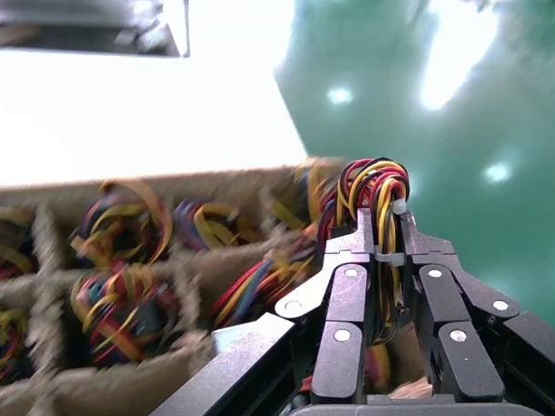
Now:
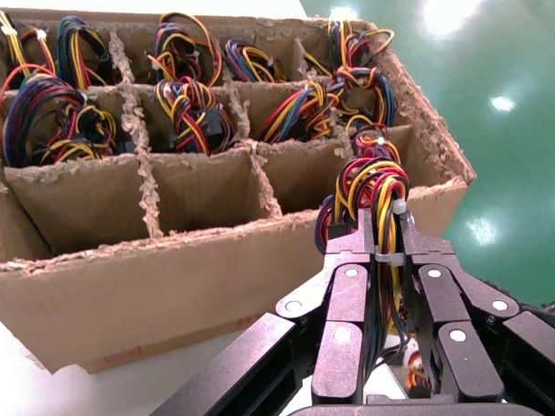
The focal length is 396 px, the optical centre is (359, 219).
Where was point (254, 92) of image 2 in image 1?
[206, 264]
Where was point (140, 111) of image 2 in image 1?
[55, 310]
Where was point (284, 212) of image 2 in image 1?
hidden
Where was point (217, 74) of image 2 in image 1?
[161, 247]
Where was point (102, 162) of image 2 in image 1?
out of view
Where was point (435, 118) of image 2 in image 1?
hidden
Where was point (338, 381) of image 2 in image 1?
on the gripper
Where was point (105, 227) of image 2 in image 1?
out of view
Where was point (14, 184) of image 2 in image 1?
out of view
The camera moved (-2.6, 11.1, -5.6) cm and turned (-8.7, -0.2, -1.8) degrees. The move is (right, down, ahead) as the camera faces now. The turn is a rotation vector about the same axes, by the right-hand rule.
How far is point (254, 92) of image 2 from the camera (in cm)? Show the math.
In image 1: (206, 264)
Lens distortion: small
Without the rotation = (206, 264) rotated by (8.7, 0.2, 1.8) degrees = (208, 199)
Parallax in y = 199 - 92 = 107 px
Pixels from centre = 199 - 219 = -20 px
Depth = (focal length * move down - pixels from centre * move ahead) / parallax = (396 * 11.1 - (-20) * (-5.6)) / 107 = (4395.6 - 112) / 107 = 4283.6 / 107 = 40.0 cm
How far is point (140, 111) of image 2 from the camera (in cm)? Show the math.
In image 1: (55, 310)
Lens distortion: small
Without the rotation = (55, 310) rotated by (8.7, 0.2, 1.8) degrees = (62, 239)
Parallax in y = 239 - 111 = 128 px
Pixels from centre = 239 - 219 = 20 px
Depth = (focal length * move down - pixels from centre * move ahead) / parallax = (396 * 11.1 - 20 * (-5.6)) / 128 = (4395.6 - (-112)) / 128 = 4507.6 / 128 = 35.2 cm
